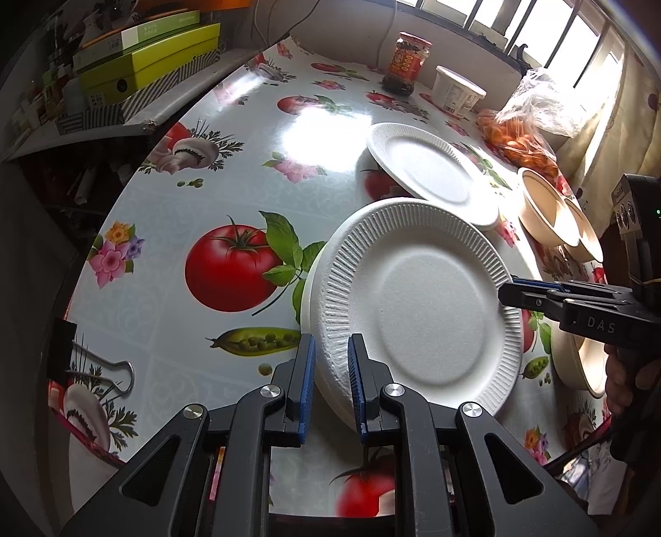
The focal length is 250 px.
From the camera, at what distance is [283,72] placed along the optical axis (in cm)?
34.4

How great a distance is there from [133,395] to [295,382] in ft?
0.39

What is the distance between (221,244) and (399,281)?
12.7 cm

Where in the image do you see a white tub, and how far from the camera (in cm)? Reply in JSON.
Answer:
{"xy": [457, 91], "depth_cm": 35.8}

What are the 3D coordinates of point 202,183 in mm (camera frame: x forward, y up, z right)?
(192, 82, -111)

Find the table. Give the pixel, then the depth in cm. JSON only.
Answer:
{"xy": [231, 174], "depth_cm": 20.3}

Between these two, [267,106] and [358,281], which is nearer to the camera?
[358,281]

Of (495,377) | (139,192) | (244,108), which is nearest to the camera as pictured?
(495,377)

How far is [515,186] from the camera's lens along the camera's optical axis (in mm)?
327

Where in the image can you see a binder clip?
[62, 350]

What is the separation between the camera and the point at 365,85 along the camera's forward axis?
38.1cm

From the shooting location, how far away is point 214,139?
22.2 cm

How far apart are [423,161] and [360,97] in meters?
0.19

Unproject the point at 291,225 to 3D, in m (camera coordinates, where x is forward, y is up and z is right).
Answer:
(0.188, 0.039, -0.028)

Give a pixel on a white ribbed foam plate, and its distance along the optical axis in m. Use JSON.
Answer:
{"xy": [417, 306], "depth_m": 0.163}

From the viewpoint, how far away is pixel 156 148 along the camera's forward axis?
0.19 meters

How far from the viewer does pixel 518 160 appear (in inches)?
14.77

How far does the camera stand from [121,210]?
159 millimetres

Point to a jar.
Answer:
[407,62]

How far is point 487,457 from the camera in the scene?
0.04 m

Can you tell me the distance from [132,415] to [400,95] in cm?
59.2

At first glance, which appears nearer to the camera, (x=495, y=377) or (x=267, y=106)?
(x=495, y=377)
